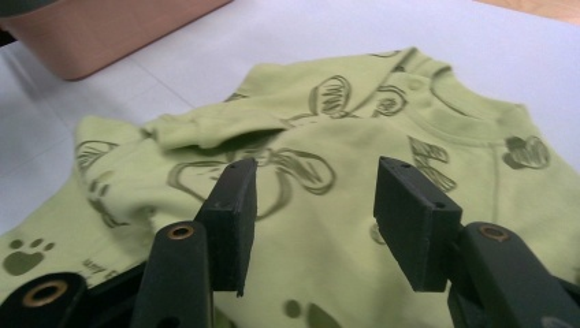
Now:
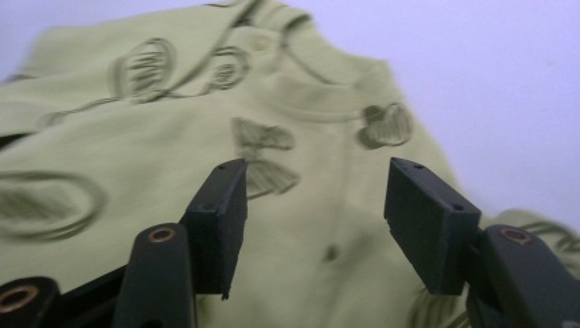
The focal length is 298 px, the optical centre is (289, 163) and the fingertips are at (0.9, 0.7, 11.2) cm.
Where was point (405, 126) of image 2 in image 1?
[544, 155]
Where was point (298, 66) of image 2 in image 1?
[444, 104]
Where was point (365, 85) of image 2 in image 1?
[506, 121]
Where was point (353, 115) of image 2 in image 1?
[497, 142]
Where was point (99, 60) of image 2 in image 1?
[296, 88]
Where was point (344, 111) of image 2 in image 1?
[489, 139]
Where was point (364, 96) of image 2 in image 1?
[506, 129]
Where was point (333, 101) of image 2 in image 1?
[479, 131]
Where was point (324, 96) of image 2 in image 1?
[472, 126]
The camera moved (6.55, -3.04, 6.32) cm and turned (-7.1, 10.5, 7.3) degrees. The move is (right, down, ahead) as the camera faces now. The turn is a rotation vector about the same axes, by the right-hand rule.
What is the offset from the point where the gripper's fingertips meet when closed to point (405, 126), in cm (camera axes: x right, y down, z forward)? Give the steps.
In image 1: (544, 155)
Lens distortion: small
Corrected for the turn = (544, 155) rotated by (7.1, -10.5, -7.3) degrees = (460, 95)
Parallax in x = 460 − 405 = 55 px
Pixels from centre = 460 − 289 = 171 px
Depth = (focal length × move right − pixels from centre × move ahead) / parallax = (298 × 6.55 − 171 × 6.32) / 55 = (1951.9 − 1080.72) / 55 = 871.18 / 55 = 15.8 cm
Right of the camera = (x − centre x) × depth / focal length = (405 − 289) × 15.8 / 298 = 6.2 cm
Down from the camera = (y − centre y) × depth / focal length = (126 − 163) × 15.8 / 298 = -2.0 cm
Offset = (right, down, depth) − fingertips = (6.2, -2.0, 15.8) − (0.9, 0.7, 11.2) = (5.3, -2.7, 4.6) cm
Would the fingertips close on that exact spot? no
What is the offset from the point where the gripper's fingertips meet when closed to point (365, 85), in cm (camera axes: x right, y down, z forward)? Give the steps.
In image 1: (506, 121)
Lens distortion: small
Corrected for the turn = (506, 121) rotated by (7.1, -10.5, -7.3) degrees = (428, 67)
Parallax in x = 428 − 365 = 63 px
Pixels from centre = 428 − 289 = 139 px
Depth = (focal length × move right − pixels from centre × move ahead) / parallax = (298 × 6.55 − 139 × 6.32) / 63 = (1951.9 − 878.48) / 63 = 1073.42 / 63 = 17.0 cm
Right of the camera = (x − centre x) × depth / focal length = (365 − 289) × 17.0 / 298 = 4.3 cm
Down from the camera = (y − centre y) × depth / focal length = (85 − 163) × 17.0 / 298 = -4.4 cm
Offset = (right, down, depth) − fingertips = (4.3, -4.4, 17.0) − (0.9, 0.7, 11.2) = (3.4, -5.1, 5.8) cm
Would the fingertips close on that exact spot? no
